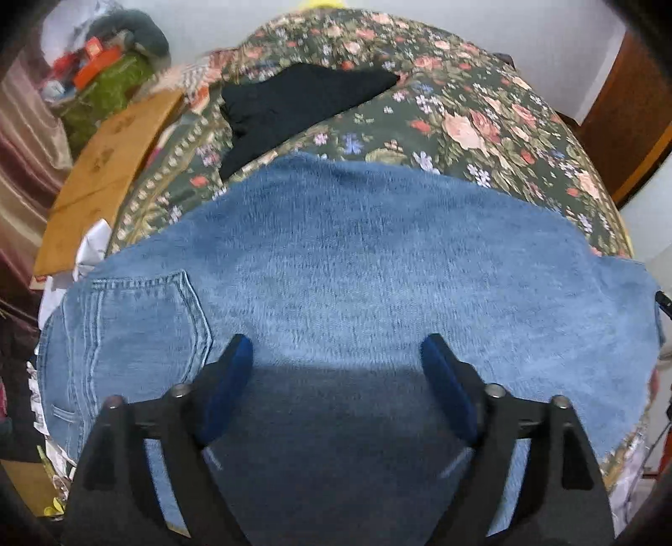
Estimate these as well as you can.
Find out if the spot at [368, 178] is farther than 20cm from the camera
no
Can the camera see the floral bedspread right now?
yes
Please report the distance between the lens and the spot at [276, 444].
8.6cm
